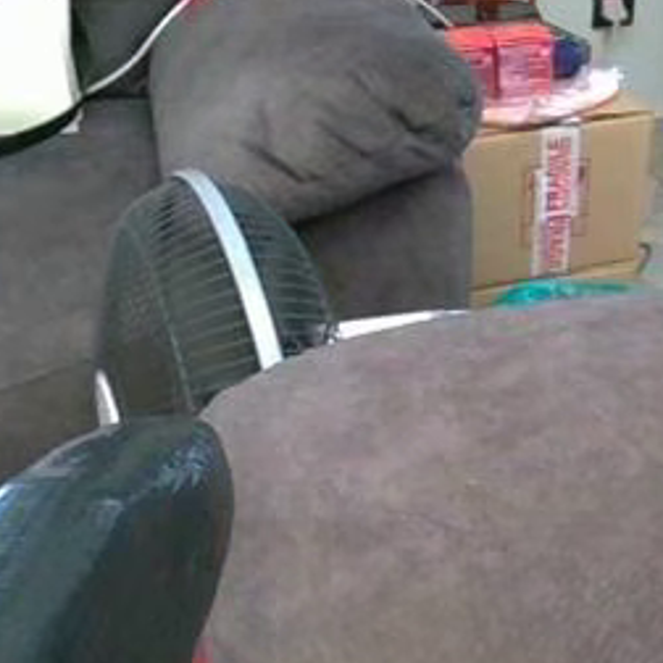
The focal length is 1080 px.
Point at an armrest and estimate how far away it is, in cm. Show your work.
Position in the image: (306, 88)
Endpoints: (158, 143), (437, 34)
Apparent size = sqrt((437 - 158)**2 + (143 - 34)**2) = 300 px
True size ~ 26.5 cm
Depth = focal length * true size / apparent size = 1080 * 26.5 / 300 = 95.4 cm
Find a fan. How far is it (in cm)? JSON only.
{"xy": [214, 288], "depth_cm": 65.6}
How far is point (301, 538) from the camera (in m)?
0.440
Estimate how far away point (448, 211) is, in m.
0.962
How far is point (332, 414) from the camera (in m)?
0.477
